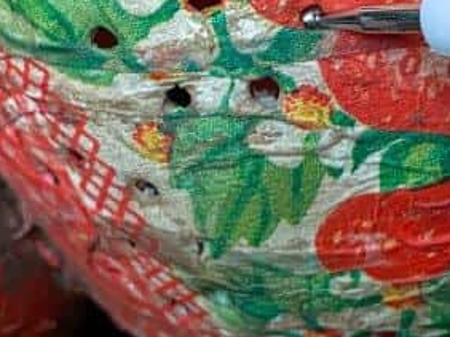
length estimate for the pen metal tip: 1.7cm
the pen metal tip depth estimate: 30.5cm
